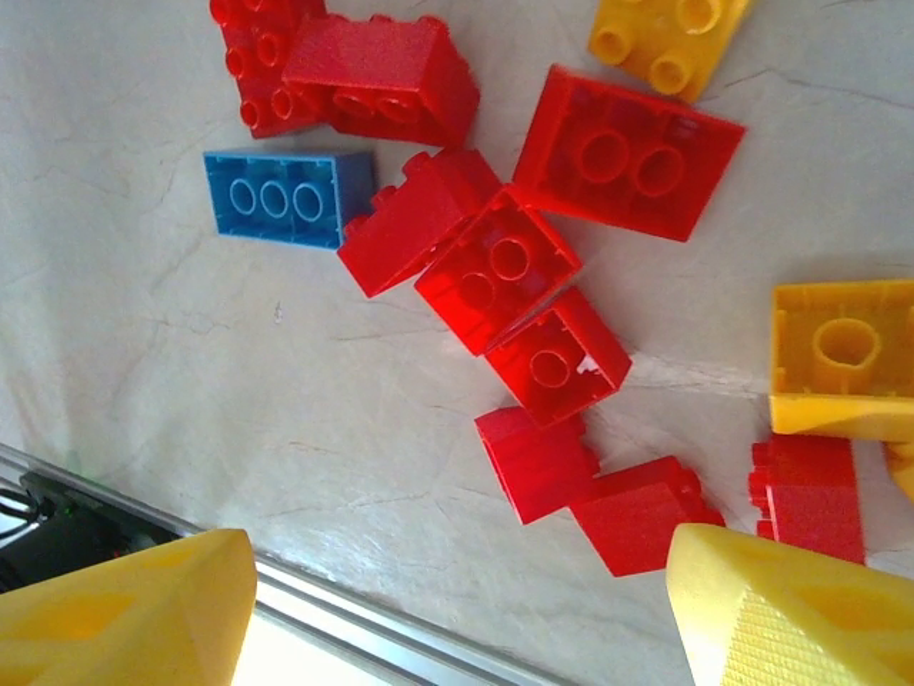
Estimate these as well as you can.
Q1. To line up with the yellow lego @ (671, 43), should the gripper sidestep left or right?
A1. Right

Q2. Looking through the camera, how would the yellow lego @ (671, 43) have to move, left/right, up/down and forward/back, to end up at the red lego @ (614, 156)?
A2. 11 millimeters to the left; 23 millimeters down; 10 millimeters forward

